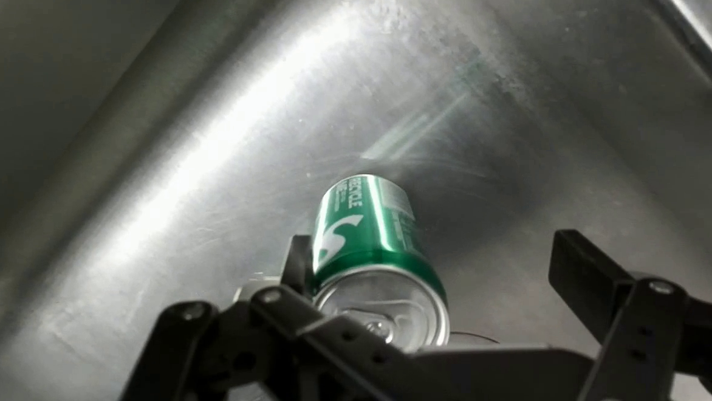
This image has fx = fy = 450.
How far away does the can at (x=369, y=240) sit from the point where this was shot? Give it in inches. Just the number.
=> 6.1
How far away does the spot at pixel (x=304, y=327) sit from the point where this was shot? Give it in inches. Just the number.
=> 3.9
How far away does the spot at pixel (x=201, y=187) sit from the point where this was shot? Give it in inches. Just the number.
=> 9.8
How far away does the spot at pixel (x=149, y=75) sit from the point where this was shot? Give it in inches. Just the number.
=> 9.2
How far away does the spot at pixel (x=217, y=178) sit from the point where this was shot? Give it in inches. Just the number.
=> 9.7
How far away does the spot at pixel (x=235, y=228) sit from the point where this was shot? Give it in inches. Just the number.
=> 10.0
